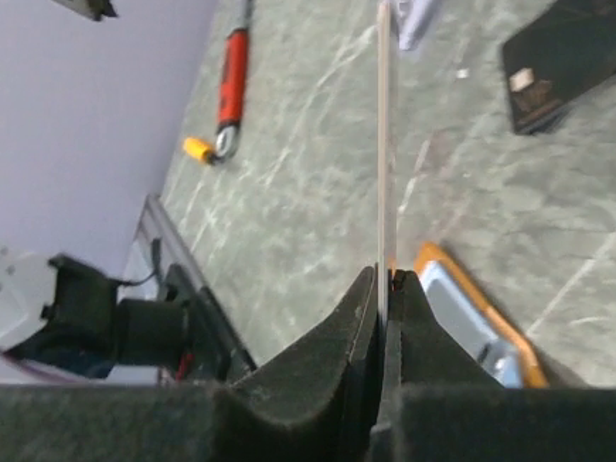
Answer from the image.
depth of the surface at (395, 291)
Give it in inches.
I'd say 4.9 in.
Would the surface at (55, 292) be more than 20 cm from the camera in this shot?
Yes.
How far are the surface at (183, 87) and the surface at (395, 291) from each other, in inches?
They're about 29.5 in apart.
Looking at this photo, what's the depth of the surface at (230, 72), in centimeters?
Its depth is about 63.3 cm.
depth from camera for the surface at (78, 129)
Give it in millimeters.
About 801 mm.
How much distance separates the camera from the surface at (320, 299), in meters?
About 0.424 m.
